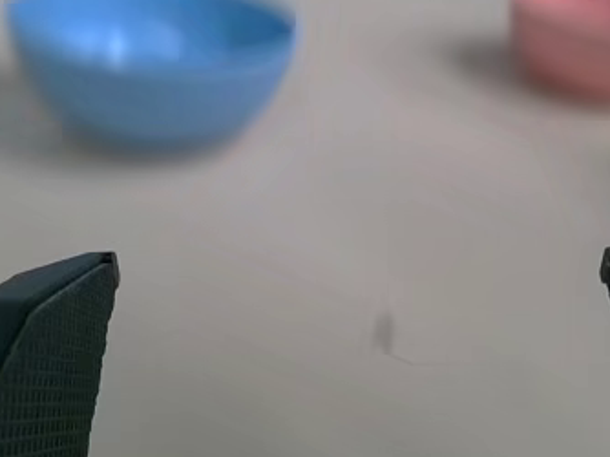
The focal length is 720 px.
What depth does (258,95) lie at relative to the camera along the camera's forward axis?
322 millimetres

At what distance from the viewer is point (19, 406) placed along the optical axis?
6.9cm

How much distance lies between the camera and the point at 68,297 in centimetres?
8.4

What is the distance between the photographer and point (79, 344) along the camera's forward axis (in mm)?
87

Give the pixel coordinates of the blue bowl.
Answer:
(154, 59)

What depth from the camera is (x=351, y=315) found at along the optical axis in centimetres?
25.3

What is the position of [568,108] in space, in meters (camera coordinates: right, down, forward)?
(0.168, -0.077, 0.458)

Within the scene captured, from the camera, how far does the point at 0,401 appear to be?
0.07 m

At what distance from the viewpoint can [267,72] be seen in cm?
31.1

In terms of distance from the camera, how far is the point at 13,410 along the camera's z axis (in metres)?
0.07

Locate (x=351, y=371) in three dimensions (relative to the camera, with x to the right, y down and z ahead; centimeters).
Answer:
(1.5, 4.5, 22.9)
